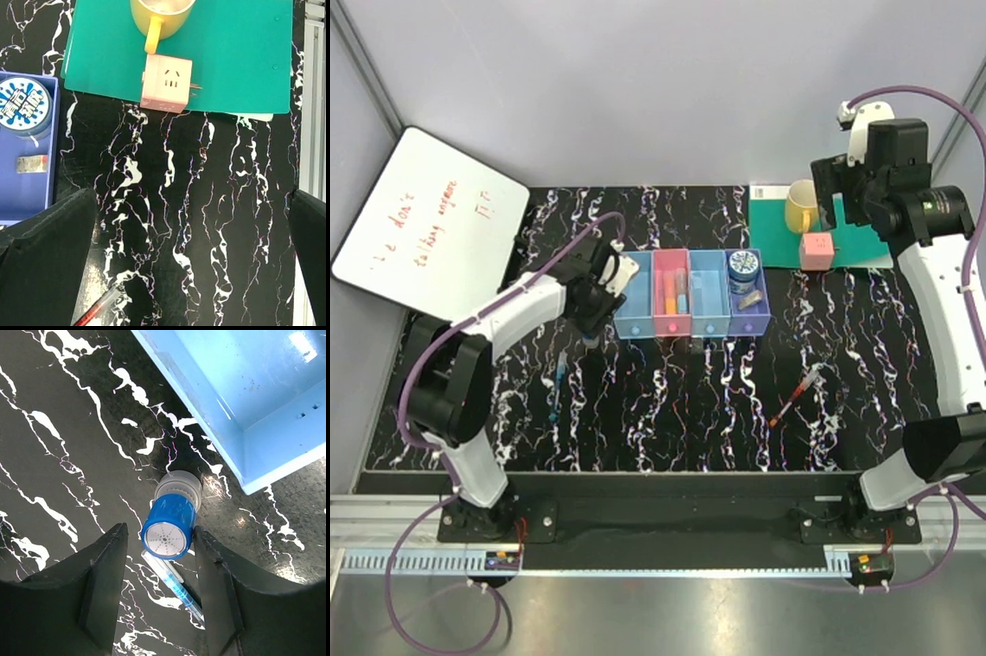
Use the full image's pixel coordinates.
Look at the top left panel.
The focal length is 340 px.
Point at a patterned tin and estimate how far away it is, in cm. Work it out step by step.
Pixel: (21, 105)
Edges: (16, 131), (23, 77)
Apparent span = √((23 − 16)² + (131 − 77)²) = 54 px
Real span ≈ 6.1 cm
Distance = focal length × real span / apparent span = 340 × 6.1 / 54 = 38.4 cm
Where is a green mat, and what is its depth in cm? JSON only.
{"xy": [241, 37], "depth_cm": 50.7}
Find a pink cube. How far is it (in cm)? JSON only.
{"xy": [166, 82], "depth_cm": 42.9}
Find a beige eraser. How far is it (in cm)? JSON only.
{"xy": [31, 164], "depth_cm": 40.5}
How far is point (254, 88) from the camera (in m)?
0.486
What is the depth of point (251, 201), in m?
0.508
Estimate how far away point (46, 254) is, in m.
0.101
